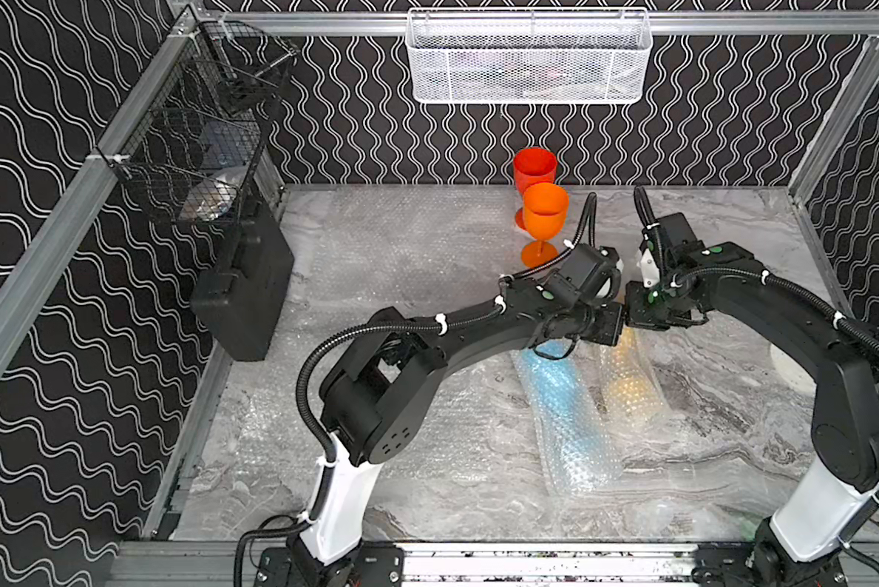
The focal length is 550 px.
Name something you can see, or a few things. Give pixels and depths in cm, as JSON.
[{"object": "bubble wrapped orange glass", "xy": [481, 443], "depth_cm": 87.8}, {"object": "red plastic wine glass", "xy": [533, 165], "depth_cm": 107.4}, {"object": "orange plastic wine glass", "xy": [545, 204], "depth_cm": 102.7}, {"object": "black wire mesh basket", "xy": [192, 149], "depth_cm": 95.5}, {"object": "black speaker box", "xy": [240, 300], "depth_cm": 83.0}, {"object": "white wire mesh basket", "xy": [483, 55], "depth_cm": 61.0}]
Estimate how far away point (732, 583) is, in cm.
75.1
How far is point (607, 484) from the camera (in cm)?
83.7
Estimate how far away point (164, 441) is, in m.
0.889
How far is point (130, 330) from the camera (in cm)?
80.2
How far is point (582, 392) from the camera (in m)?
0.859
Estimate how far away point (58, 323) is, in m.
0.679
